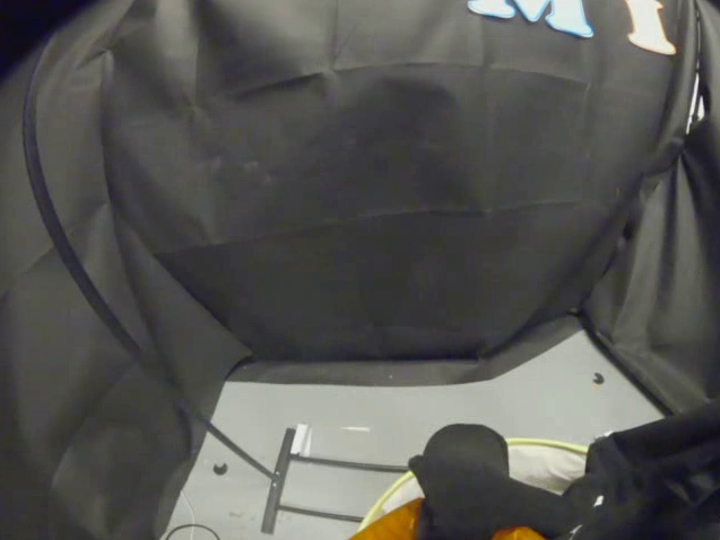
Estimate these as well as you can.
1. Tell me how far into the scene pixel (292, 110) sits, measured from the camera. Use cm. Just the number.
64.8
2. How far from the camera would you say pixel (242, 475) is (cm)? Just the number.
78.3
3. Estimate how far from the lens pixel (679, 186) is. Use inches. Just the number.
28.6
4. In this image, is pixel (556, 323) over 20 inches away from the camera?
yes
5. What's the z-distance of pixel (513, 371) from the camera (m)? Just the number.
0.945
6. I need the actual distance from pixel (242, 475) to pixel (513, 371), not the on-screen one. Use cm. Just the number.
85.1
